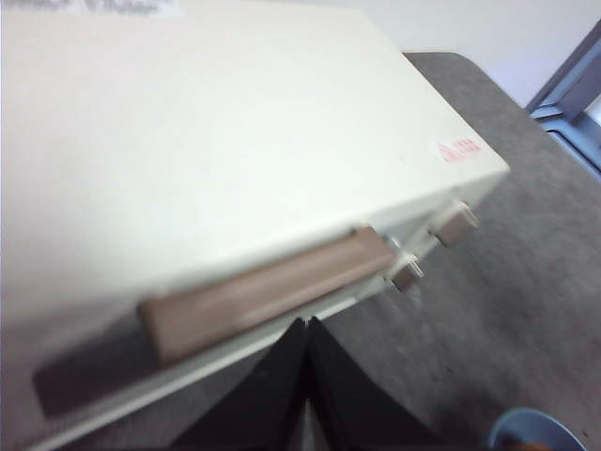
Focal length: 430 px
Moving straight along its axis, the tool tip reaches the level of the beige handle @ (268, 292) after 2.7 in.
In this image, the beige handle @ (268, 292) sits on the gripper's left.
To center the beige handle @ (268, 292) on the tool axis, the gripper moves 0.8 in to the left and 1.0 in down.
